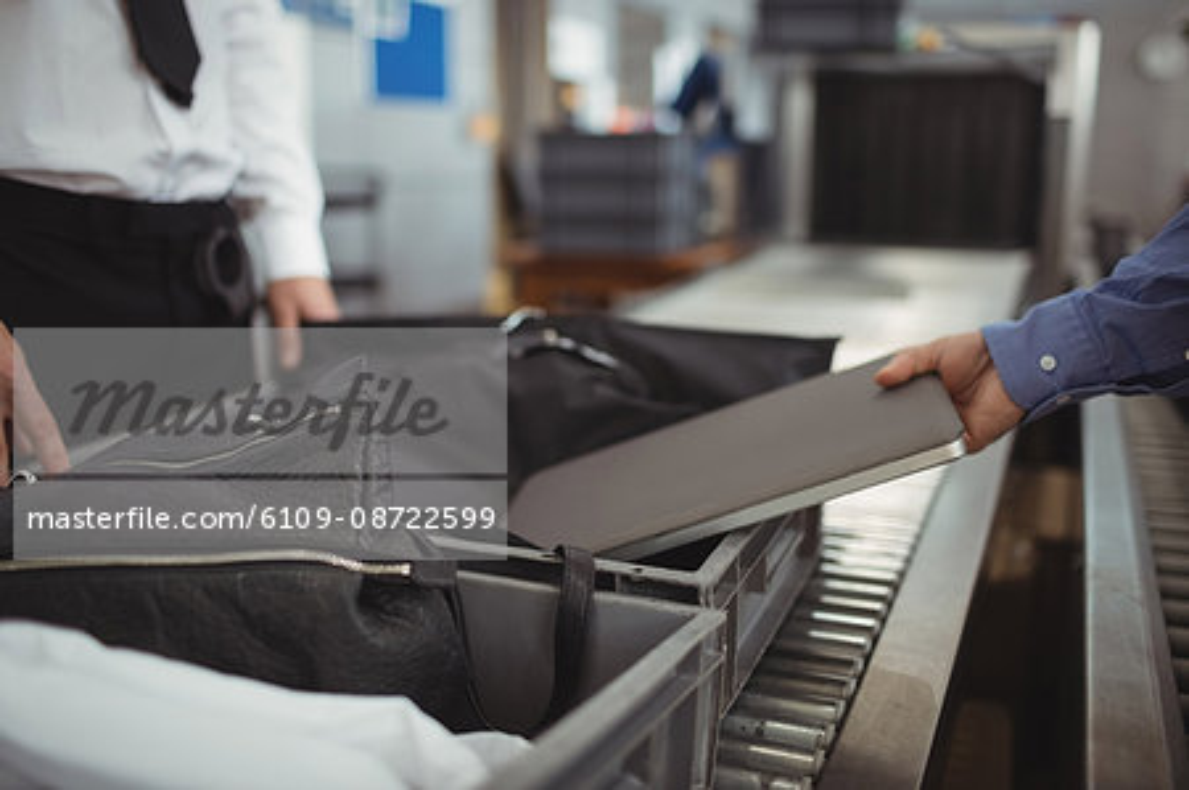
Question: The length of the silver laptop is what?
Answer: Roughly 0.307 m.

Question: Roughly how far is the metal roller at pixel (770, 759) from the silver laptop at pixel (738, 466) in the actual scene?
Answer: Roughly 0.202 m.

